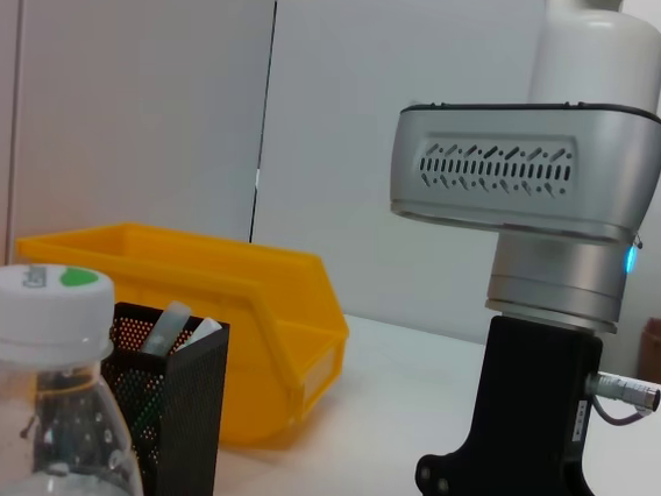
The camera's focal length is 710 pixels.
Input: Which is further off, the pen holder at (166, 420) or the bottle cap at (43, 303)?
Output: The pen holder
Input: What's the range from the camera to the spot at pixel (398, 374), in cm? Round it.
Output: 68 centimeters
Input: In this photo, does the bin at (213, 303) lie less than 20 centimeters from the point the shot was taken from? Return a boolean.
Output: False
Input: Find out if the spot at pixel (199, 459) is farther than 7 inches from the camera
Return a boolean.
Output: True
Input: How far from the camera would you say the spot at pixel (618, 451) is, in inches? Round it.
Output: 22 inches
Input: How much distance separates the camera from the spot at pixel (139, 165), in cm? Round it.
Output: 68 centimeters
